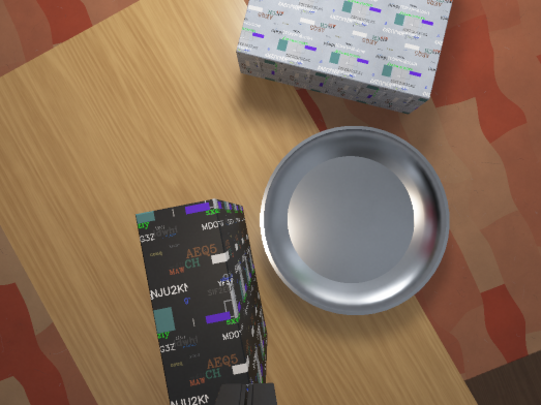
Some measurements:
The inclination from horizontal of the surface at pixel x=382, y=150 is 26 deg.
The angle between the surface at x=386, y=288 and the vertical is 64 deg.
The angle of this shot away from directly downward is 2 deg.
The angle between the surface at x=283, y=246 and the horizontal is 22 deg.
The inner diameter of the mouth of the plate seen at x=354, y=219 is 20.9 cm.
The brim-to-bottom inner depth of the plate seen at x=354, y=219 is 2.3 cm.
